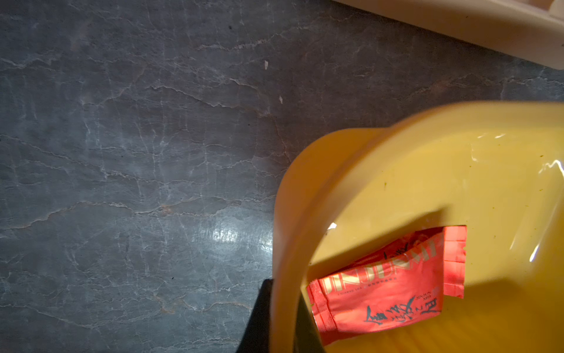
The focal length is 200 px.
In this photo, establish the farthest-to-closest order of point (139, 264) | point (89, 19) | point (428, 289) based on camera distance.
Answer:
point (139, 264) > point (89, 19) > point (428, 289)

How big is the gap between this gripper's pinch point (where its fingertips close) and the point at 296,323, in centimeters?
2.3

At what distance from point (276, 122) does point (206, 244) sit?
0.421ft

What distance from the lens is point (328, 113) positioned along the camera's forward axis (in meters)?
0.180

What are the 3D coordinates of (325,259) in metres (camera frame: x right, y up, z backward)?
(0.029, -0.052, -0.128)

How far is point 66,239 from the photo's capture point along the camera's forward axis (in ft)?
0.600

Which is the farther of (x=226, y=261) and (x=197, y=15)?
(x=226, y=261)

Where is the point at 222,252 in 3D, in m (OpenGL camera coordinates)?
(-0.057, -0.071, -0.194)

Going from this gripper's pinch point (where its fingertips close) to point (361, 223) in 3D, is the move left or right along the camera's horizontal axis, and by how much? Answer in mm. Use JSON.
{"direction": "right", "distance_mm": 52}

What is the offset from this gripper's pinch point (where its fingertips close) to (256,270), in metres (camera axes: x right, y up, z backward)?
(-0.024, -0.040, -0.104)

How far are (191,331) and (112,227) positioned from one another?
5.00 inches

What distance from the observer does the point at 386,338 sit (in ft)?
0.477

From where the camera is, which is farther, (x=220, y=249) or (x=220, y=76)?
(x=220, y=249)

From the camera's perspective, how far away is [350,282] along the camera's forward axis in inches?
4.98

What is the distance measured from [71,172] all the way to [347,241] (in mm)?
237

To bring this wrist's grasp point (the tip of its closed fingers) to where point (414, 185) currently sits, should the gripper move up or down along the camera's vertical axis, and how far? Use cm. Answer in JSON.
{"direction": "up", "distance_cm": 4.4}

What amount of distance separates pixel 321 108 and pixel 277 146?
0.168ft

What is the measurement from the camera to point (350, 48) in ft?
0.567

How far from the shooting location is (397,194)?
0.127 metres

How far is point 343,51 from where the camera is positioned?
173 mm

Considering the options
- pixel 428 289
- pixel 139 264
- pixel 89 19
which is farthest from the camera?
pixel 139 264

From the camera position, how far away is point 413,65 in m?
0.178

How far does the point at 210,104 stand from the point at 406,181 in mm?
161

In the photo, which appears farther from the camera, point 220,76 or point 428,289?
point 220,76

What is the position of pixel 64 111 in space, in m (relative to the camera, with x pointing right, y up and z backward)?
(-0.182, 0.050, -0.166)

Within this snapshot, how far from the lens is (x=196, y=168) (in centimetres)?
18.1

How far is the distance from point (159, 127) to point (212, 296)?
0.162 m
